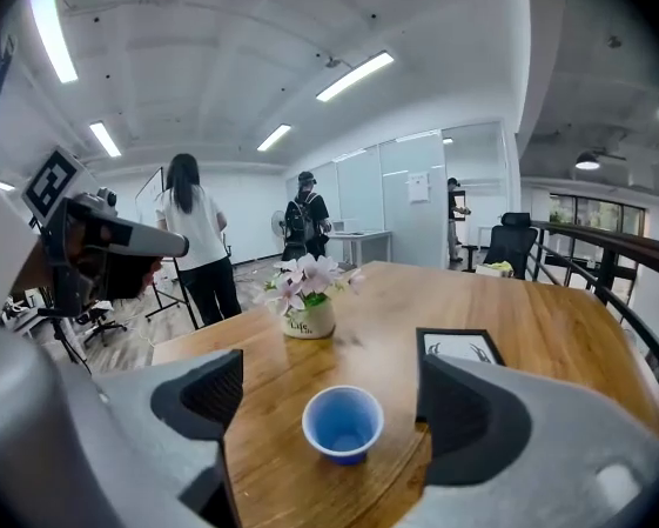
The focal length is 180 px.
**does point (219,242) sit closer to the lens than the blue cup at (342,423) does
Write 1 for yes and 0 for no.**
0

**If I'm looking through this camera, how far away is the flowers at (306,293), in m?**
The flowers at (306,293) sits about 0.307 m away.

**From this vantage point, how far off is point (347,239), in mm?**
2630 mm.

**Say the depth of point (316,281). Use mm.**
320 mm.

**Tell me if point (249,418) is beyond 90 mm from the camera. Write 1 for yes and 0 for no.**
1

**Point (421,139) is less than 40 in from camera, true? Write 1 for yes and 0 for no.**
0

